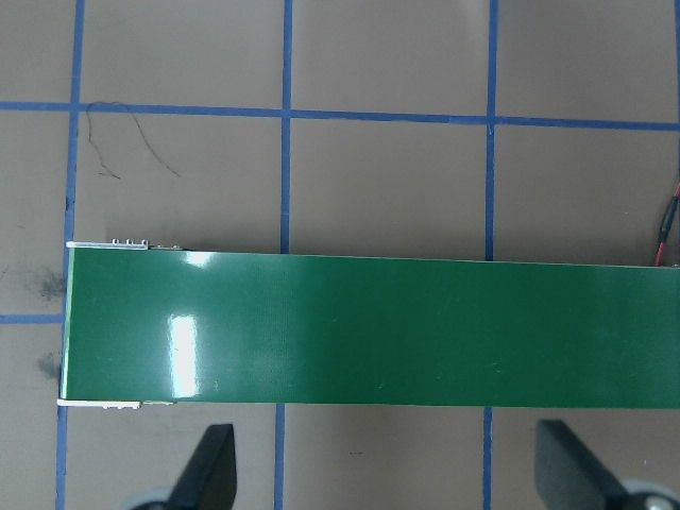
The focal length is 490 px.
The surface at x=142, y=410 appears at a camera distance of 55.1 cm.
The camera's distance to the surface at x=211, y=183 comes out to 56.8 cm.
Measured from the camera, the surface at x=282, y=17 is 58.1 cm away.
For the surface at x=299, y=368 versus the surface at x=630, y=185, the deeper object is the surface at x=630, y=185.
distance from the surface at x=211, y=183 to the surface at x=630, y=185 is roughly 50.2 cm
